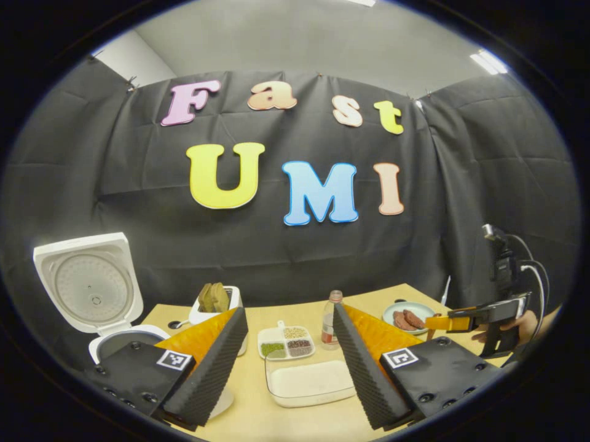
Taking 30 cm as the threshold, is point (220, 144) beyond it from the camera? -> Yes
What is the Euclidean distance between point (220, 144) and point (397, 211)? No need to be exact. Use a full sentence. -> From point (220, 144) to point (397, 211) it is 97 cm.
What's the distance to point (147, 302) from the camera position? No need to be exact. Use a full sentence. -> Seen from the camera, point (147, 302) lies at a depth of 75 cm.
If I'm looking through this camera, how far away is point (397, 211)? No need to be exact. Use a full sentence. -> Seen from the camera, point (397, 211) lies at a depth of 95 cm.
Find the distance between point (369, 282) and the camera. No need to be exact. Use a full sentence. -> The camera depth at point (369, 282) is 96 cm.
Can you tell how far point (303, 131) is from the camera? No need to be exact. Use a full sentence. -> The estimated depth of point (303, 131) from the camera is 88 cm.
